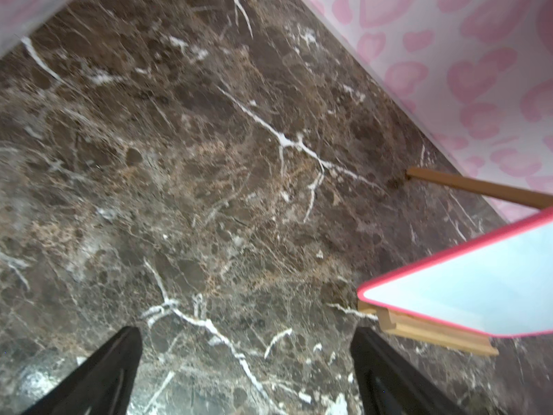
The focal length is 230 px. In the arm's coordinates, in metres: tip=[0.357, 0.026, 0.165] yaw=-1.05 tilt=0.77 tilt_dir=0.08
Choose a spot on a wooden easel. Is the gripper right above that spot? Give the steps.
Wooden easel: pixel (402, 324)
Spot straight below the gripper: (188, 292)
Gap right in the picture ~ 0.217 m
Gap up in the picture ~ -0.033 m
Picture right, in the arm's axes = (cos(yaw), sin(yaw)) = (cos(-1.05), sin(-1.05)) = (0.498, -0.867)
Picture up, in the arm's axes = (-sin(yaw), cos(yaw)) = (0.867, 0.498)
Move = gap right * picture right + gap up * picture up = 0.217 * (0.498, -0.867) + (-0.033) * (0.867, 0.498) = (0.079, -0.205) m
Goal = tip + move = (0.357, 0.026) + (0.079, -0.205) = (0.436, -0.179) m
Length of the move = sqrt(0.079**2 + (-0.205)**2) = 0.220 m
Lined up (within 0.02 m)? 0.220 >= 0.02, so no
